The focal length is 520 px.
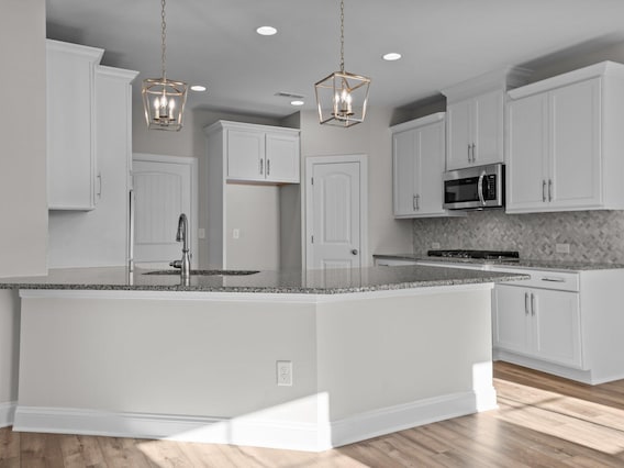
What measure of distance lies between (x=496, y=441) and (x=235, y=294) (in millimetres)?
1575

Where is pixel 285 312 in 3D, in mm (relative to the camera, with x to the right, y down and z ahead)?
(-140, 407, 2714)

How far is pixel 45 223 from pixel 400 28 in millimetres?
2782

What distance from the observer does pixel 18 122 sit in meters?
3.12

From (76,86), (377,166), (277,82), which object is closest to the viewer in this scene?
(76,86)

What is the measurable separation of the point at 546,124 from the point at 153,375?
363 cm

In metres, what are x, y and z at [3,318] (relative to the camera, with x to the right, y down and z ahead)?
(-1.81, 0.49, 3.07)

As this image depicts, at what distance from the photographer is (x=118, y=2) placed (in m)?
3.41

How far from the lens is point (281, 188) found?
6.69 metres

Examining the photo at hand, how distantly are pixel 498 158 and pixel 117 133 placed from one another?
333 centimetres

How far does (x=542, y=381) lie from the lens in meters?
3.95

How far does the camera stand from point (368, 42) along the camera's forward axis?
412 centimetres

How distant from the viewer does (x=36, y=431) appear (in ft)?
9.49

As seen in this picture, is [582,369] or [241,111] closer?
[582,369]

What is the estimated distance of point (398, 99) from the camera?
5.90m

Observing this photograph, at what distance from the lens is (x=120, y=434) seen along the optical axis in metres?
2.82

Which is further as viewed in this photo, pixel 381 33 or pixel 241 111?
pixel 241 111

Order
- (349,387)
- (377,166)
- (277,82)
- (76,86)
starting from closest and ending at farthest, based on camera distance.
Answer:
(349,387) < (76,86) < (277,82) < (377,166)

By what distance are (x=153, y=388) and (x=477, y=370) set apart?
1904 millimetres

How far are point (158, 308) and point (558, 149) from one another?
338cm

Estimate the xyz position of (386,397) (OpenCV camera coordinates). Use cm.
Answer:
(41, 90, 289)

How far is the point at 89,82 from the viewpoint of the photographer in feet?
12.6

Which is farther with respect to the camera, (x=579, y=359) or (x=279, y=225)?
(x=279, y=225)
